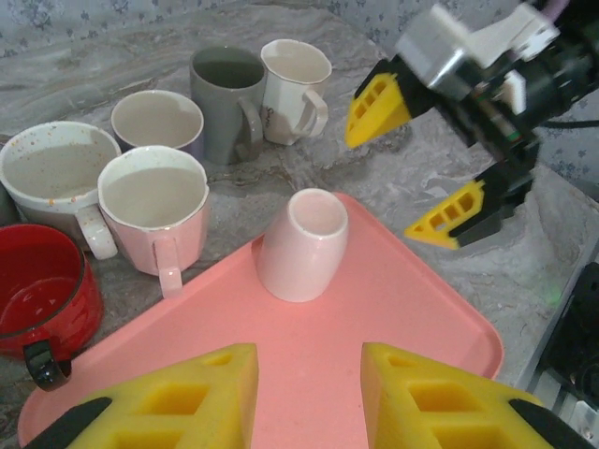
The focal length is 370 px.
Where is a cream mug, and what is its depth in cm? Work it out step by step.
Position in the image: (153, 189)
Edge pixels: (133, 148), (188, 266)
Size in pixels = √((188 − 133)² + (266 − 148)²) = 130 px
Real size ≈ 11.1 cm
Depth = focal length × real size / size in pixels = 370 × 11.1 / 130 = 31.6 cm
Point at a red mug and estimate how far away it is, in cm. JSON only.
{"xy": [51, 301], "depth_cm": 31.9}
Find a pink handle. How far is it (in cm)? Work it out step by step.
Position in the image: (165, 247)
Edge pixels: (163, 239), (172, 295)
Size in pixels = √((172 − 163)² + (295 − 239)²) = 57 px
Real size ≈ 4.2 cm
Depth = focal length × real size / size in pixels = 370 × 4.2 / 57 = 27.3 cm
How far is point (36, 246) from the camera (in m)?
0.289
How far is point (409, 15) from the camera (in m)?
0.716
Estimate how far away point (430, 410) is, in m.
0.071
